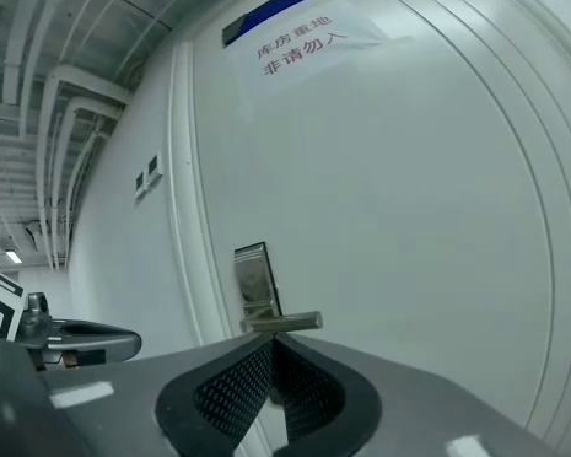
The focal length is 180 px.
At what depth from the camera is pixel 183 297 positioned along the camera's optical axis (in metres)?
0.412

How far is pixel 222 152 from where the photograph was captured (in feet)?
1.211

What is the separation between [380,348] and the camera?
0.706ft

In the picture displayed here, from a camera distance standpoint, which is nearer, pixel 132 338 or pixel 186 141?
pixel 132 338

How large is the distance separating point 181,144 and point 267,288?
425mm

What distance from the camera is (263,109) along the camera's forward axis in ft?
1.080

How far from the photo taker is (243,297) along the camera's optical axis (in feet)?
1.021

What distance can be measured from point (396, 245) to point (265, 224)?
200mm

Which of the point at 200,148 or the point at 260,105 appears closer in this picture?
the point at 260,105

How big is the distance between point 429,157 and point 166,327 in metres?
0.726

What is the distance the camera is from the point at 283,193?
300 mm

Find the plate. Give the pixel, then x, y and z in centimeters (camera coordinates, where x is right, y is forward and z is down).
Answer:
(254, 279), at (-5.2, 30.5, 8.7)

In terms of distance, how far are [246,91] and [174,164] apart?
249mm

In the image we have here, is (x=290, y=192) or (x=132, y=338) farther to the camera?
(x=290, y=192)

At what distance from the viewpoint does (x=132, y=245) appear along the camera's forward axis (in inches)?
22.91

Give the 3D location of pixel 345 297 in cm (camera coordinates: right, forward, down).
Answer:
(8.6, 24.4, 9.7)

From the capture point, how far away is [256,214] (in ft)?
1.054

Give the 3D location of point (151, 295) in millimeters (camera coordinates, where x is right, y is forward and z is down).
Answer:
(-439, 500, 212)
